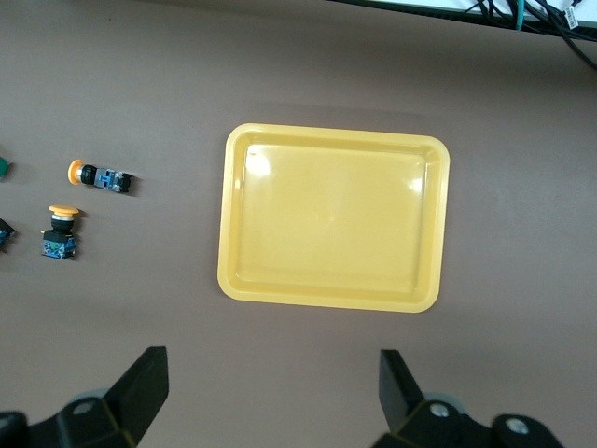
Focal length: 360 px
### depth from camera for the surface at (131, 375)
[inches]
I'd say 4.9 in.

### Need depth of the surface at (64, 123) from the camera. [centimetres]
The camera is 56.3 cm from the surface at (64, 123).

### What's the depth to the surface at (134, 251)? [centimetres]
Approximately 56.8 cm.

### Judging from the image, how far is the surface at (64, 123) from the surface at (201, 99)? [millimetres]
Best guess: 221 mm.

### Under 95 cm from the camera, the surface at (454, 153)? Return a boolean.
True

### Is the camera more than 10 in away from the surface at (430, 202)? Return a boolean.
True

